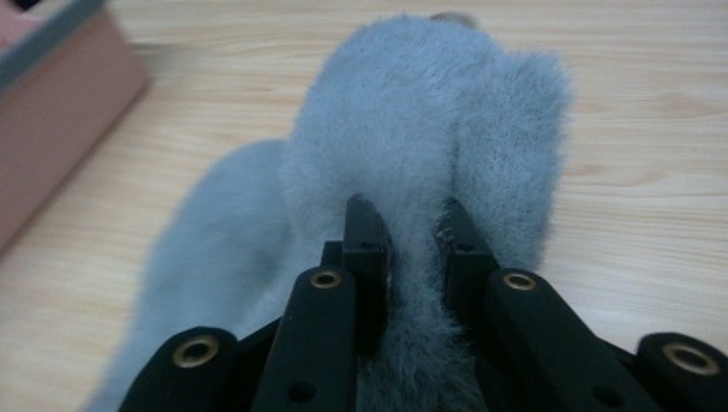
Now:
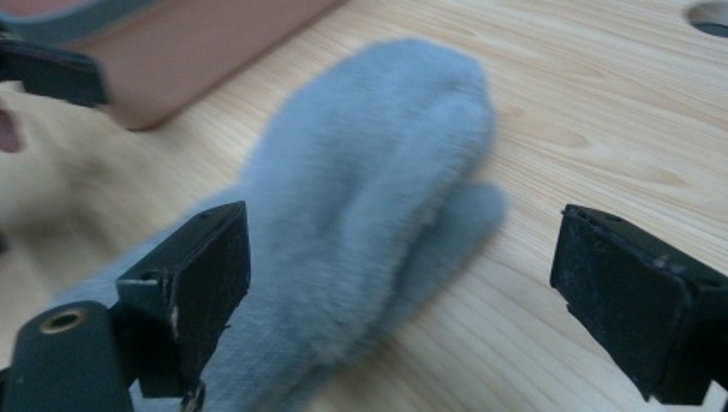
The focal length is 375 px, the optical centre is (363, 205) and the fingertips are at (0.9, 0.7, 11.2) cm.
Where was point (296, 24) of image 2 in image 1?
[100, 132]
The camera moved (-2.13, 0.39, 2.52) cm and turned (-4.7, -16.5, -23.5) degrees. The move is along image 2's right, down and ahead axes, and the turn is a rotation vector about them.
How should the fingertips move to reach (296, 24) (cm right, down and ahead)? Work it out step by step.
In image 1: (100, 132)
Lens distortion: small
With the camera's turn undone = (100, 132) rotated by (4.7, 16.5, 23.5) degrees = (279, 42)
Shift in y = 42 - 24 = 18 px
Pixels from centre = 42 - 205 = -163 px
Depth = (focal length * move down - pixels from centre * move ahead) / shift = (375 * 0.39 - (-163) * 2.52) / 18 = (146.25 - (-410.76)) / 18 = 557.01 / 18 = 30.9 cm
Right of the camera = (x - centre x) * depth / focal length = (296 - 363) * 30.9 / 375 = -5.5 cm
Down from the camera = (y - centre y) * depth / focal length = (24 - 205) * 30.9 / 375 = -14.9 cm
From the fingertips = (right, down, depth) - fingertips = (-5.5, -14.9, 30.9) - (0.9, 0.7, 11.2) = (-6.4, -15.6, 19.7) cm
Is that point where the fingertips would close? no
